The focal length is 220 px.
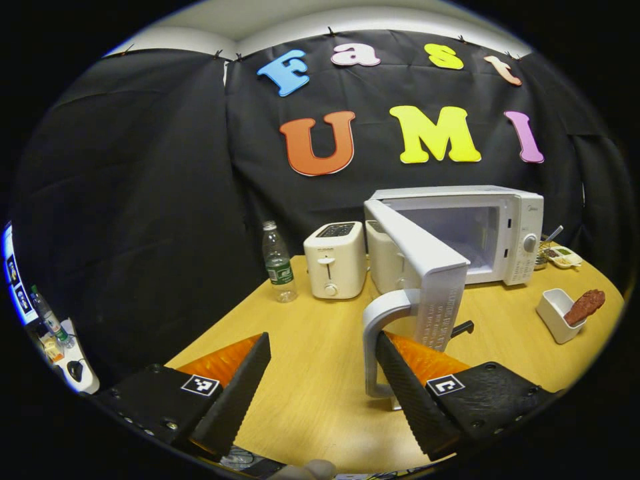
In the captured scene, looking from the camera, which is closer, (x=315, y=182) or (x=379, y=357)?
(x=379, y=357)

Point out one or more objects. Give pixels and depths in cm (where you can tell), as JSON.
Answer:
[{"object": "water bottle", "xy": [279, 263]}, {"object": "white microwave", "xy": [504, 233], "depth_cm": 32.9}, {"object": "small white tray", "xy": [554, 313]}, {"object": "divided dish", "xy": [563, 256]}, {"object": "table", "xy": [304, 373], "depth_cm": 26.3}]

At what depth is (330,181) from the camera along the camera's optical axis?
2.547ft

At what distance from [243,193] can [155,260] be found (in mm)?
480

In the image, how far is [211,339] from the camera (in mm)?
350

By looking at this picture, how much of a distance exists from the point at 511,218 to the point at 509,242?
6.1cm

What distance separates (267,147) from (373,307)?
848 mm

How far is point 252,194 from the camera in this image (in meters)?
0.85

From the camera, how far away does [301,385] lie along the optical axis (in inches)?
9.48

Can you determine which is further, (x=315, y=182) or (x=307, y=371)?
(x=315, y=182)

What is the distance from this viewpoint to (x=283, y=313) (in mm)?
437

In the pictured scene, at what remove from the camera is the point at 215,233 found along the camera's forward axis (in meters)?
0.77

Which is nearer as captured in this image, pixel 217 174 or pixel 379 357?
pixel 379 357

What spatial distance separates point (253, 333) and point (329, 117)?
2.781ft

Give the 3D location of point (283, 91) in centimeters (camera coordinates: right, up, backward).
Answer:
(-17.0, 74.7, -71.9)

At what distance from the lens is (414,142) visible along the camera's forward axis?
67.4cm

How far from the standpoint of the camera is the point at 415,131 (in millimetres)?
660

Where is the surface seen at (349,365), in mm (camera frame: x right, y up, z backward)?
(42, -217, -270)
